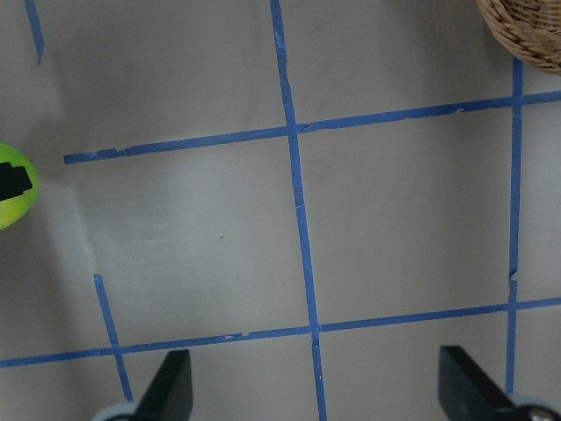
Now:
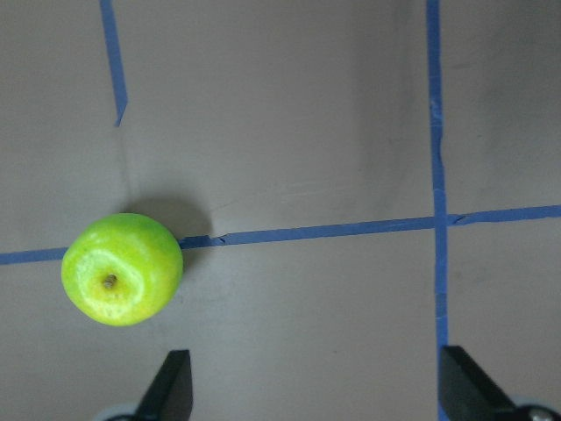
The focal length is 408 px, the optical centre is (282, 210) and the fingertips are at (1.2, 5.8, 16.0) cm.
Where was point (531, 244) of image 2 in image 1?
[363, 144]
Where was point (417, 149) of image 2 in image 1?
[268, 73]
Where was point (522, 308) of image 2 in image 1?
[361, 195]
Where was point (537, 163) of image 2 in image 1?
[361, 80]
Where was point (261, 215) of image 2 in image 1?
[154, 131]
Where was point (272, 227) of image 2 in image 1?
[164, 140]
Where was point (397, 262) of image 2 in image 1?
[262, 164]
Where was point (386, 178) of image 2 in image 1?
[246, 97]
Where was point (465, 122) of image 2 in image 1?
[302, 49]
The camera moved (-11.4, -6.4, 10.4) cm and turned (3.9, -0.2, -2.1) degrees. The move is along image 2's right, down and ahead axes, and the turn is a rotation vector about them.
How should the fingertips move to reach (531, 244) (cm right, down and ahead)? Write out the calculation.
Match in image 1: (363, 144)
Lens distortion: small
Corrected for the turn = (363, 144) rotated by (-3.9, 0.2, 2.1) degrees = (366, 175)
Disparity in x = 366 - 531 = -165 px
Pixels from centre = 366 - 282 = 84 px
Depth = (focal length * move right - pixels from centre * move ahead) / disparity = (408 * (-11.4) - 84 * 10.4) / (-165) = (-4651.2 - 873.6) / (-165) = -5524.8 / (-165) = 33.5 cm
Right of the camera = (x - centre x) * depth / focal length = (531 - 282) * 33.5 / 408 = 20.4 cm
Down from the camera = (y - centre y) * depth / focal length = (244 - 210) * 33.5 / 408 = 2.8 cm
From the fingertips = (right, down, depth) - fingertips = (20.4, 2.8, 33.5) - (1.2, 5.8, 16.0) = (19.2, -3.0, 17.5) cm
Between the fingers? no
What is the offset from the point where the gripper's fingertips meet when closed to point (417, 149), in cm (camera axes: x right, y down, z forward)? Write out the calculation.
Match in image 1: (268, 73)
Lens distortion: small
Corrected for the turn = (268, 73) rotated by (-3.9, 0.2, 2.1) degrees = (274, 103)
Disparity in x = 274 - 417 = -143 px
Pixels from centre = 274 - 282 = -8 px
Depth = (focal length * move right - pixels from centre * move ahead) / disparity = (408 * (-11.4) - (-8) * 10.4) / (-143) = (-4651.2 - (-83.2)) / (-143) = -4568 / (-143) = 31.9 cm
Right of the camera = (x - centre x) * depth / focal length = (417 - 282) * 31.9 / 408 = 10.6 cm
Down from the camera = (y - centre y) * depth / focal length = (149 - 210) * 31.9 / 408 = -4.8 cm
From the fingertips = (right, down, depth) - fingertips = (10.6, -4.8, 31.9) - (1.2, 5.8, 16.0) = (9.4, -10.6, 15.9) cm
Between the fingers? no
